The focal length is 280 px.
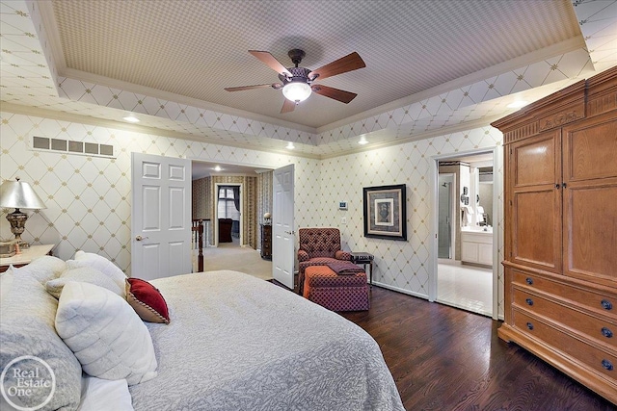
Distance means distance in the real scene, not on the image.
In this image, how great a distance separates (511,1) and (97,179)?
14.4ft

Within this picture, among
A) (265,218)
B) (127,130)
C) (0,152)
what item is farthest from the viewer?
(265,218)

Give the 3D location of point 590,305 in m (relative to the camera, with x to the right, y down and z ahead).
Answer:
(2.10, 0.75, 2.06)

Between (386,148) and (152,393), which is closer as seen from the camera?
(152,393)

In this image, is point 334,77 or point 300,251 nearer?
point 334,77

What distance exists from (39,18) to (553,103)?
3817 millimetres

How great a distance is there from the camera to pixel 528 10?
1.96 m

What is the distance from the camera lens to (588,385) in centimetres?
198

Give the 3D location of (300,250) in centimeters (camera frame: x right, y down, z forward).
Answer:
(-13, 73, 444)

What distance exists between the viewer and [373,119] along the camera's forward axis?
13.1ft

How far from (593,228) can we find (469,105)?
1.60 metres

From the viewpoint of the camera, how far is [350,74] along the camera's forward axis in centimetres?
295

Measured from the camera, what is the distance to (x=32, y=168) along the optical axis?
9.98 feet

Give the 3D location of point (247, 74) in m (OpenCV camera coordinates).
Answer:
(-0.65, -1.38, 2.92)

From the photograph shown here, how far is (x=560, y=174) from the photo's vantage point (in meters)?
2.27

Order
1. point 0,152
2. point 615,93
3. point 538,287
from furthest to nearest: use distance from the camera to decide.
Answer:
point 0,152 > point 538,287 > point 615,93

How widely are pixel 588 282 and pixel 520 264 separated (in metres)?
0.59

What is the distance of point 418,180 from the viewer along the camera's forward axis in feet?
13.5

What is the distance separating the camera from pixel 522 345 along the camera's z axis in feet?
8.29

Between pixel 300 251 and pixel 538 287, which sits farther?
pixel 300 251

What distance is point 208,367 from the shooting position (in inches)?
45.4

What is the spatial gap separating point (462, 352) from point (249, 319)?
6.91 ft

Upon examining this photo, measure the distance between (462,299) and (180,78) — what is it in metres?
4.60
